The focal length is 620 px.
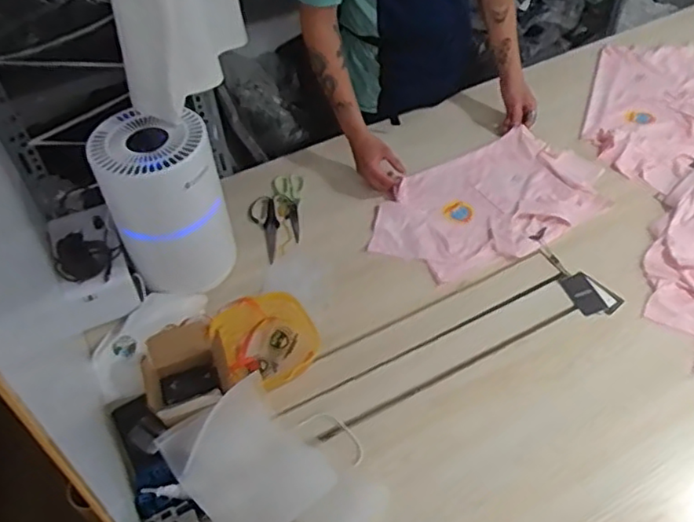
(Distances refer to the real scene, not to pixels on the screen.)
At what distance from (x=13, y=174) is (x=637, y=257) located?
3.800 ft

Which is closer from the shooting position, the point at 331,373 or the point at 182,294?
the point at 331,373

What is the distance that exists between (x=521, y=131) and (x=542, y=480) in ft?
2.712

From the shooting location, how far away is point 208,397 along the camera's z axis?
94.1 cm

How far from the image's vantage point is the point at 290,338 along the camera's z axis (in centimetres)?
109.8

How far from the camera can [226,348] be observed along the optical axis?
43.10 inches

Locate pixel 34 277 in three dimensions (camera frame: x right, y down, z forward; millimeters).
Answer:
(-563, 30, 1123)

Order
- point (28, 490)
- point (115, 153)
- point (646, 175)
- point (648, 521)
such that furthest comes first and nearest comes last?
point (28, 490)
point (646, 175)
point (115, 153)
point (648, 521)

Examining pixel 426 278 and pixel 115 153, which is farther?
pixel 426 278

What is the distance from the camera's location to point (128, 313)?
1.159m

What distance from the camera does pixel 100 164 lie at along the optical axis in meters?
1.004

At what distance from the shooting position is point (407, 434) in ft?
3.286

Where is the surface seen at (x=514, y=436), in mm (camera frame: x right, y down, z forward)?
(264, 276, 980)

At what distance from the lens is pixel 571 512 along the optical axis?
887 mm

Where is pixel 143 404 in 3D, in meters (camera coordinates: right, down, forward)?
(-0.317, 0.223, 0.969)

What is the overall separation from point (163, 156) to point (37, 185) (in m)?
0.431

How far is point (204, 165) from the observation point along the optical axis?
1006mm

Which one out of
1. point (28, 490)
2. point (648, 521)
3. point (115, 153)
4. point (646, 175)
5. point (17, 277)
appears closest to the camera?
point (648, 521)

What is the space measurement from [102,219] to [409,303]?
0.600 m

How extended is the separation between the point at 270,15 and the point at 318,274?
4.571ft

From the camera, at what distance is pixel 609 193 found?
1.329 metres

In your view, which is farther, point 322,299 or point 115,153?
point 322,299

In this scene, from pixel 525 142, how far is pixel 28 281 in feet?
3.537
